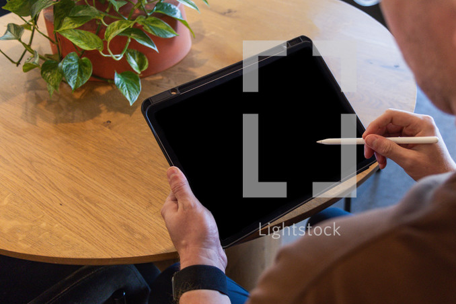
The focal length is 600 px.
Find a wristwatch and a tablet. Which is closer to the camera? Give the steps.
Wristwatch: pixel (198, 280), depth: about 72.2 cm
Tablet: pixel (257, 136), depth: about 83.0 cm
Depths: 72.2 < 83.0
Answer: wristwatch
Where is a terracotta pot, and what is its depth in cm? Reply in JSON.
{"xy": [119, 42], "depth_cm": 94.3}
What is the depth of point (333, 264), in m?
0.508
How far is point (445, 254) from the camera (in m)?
0.497
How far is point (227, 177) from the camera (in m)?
0.799
